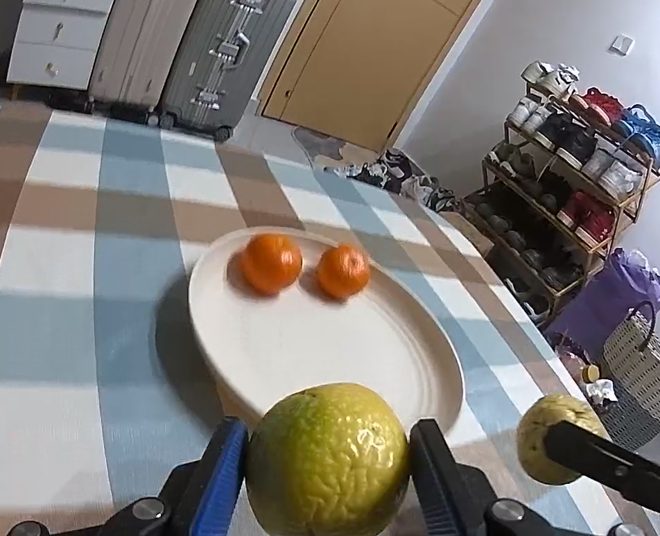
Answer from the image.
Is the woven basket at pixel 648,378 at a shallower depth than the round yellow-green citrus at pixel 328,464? no
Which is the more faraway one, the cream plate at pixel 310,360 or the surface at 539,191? the surface at 539,191
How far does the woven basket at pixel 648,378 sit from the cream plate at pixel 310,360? 108.9 centimeters
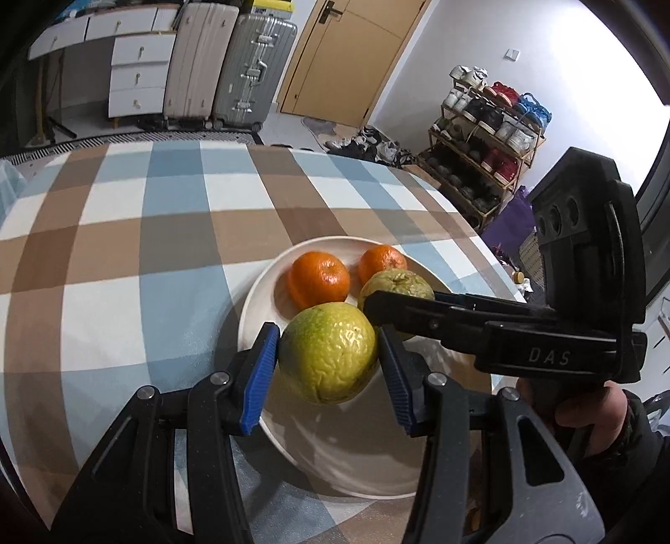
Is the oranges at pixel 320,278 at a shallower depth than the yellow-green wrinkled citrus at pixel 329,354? no
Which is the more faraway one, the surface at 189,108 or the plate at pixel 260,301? the surface at 189,108
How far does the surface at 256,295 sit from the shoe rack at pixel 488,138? 169.8 centimeters
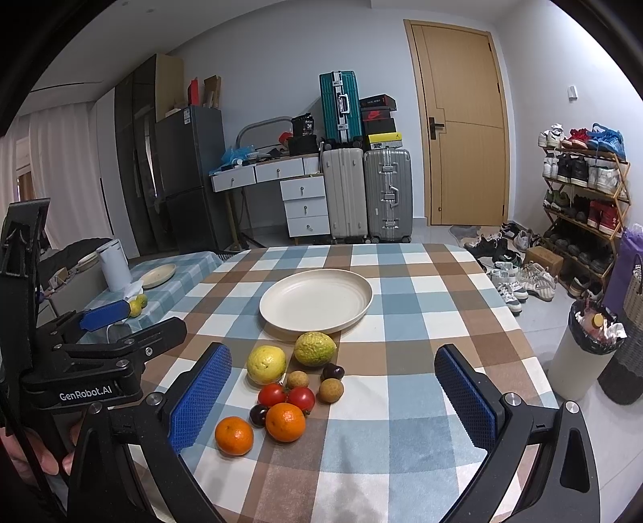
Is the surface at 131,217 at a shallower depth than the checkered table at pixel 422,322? no
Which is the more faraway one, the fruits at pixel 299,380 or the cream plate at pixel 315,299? the cream plate
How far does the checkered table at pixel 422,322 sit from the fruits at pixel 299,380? 21.3 centimeters
